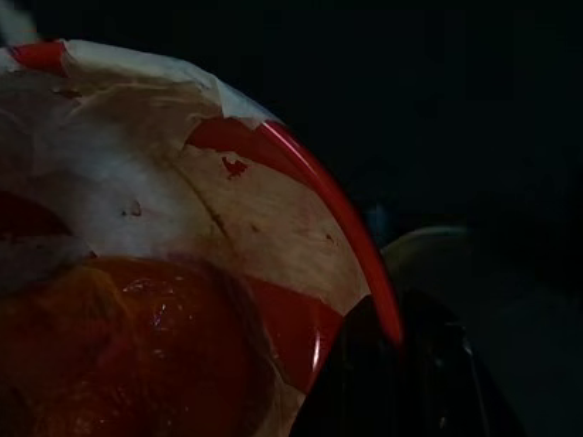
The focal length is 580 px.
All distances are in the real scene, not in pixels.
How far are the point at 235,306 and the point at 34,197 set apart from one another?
5.6cm

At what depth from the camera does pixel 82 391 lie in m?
0.13

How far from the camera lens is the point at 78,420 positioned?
0.423 ft

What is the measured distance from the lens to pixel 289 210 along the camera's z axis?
0.12 m

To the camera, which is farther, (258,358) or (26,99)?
(258,358)

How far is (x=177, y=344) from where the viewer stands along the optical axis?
0.14 metres

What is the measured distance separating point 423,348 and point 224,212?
0.249ft

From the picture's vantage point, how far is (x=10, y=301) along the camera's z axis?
0.14 metres

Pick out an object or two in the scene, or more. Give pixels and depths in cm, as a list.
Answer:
- red-and-white packet (113, 330): 13.4 cm

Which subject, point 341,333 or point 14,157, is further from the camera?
point 14,157

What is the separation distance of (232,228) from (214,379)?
0.04 meters

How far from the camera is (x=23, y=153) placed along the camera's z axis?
0.432 ft

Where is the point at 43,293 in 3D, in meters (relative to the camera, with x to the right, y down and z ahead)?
(-0.057, 0.018, 0.138)

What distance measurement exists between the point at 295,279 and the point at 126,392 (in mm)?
45

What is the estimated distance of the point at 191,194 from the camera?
0.14 metres

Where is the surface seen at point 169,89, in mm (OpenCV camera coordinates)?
(-19, -20, 93)

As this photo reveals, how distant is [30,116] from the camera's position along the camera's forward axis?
0.385 ft
